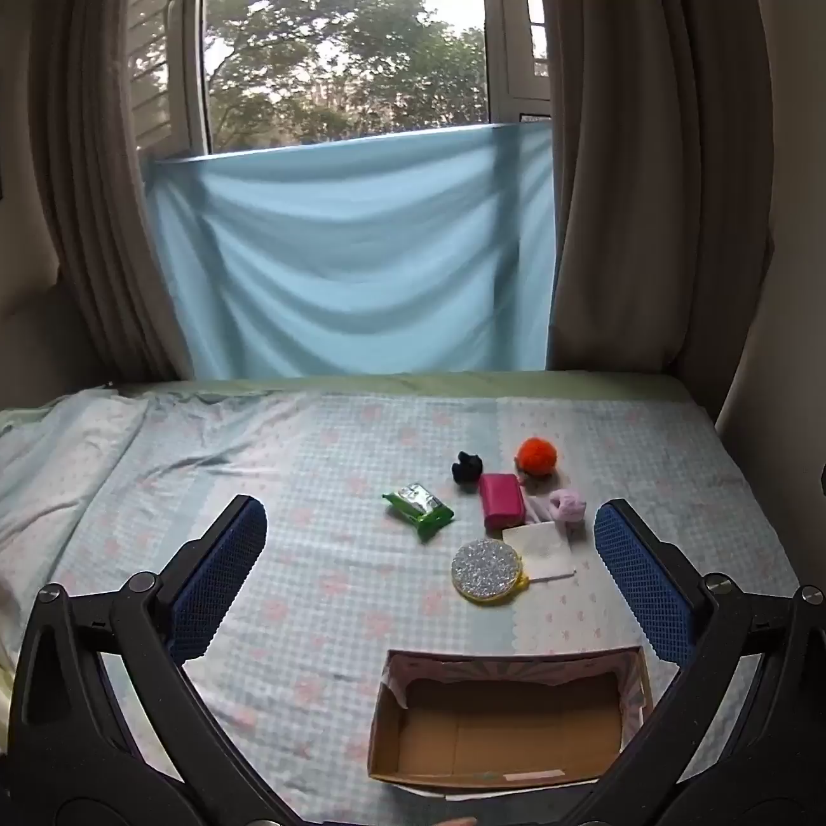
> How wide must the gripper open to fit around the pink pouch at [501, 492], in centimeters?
7.1 centimeters
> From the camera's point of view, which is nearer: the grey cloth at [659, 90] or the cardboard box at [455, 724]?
The cardboard box
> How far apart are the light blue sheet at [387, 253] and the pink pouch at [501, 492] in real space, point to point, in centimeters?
69.9 centimeters
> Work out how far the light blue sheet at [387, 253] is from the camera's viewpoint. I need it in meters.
1.019 meters
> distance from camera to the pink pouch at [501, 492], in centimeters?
65.5 centimeters
